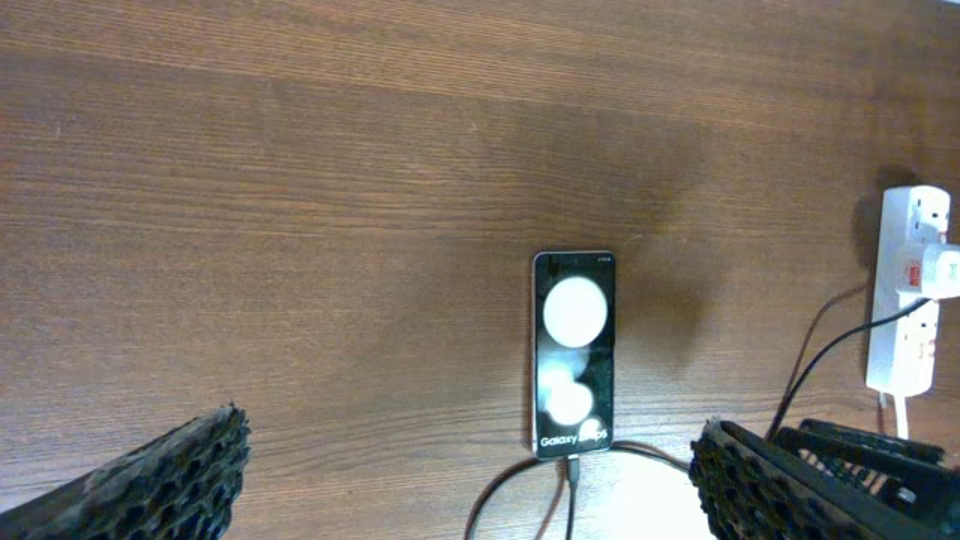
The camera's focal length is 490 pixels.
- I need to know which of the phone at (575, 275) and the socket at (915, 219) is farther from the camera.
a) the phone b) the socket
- b
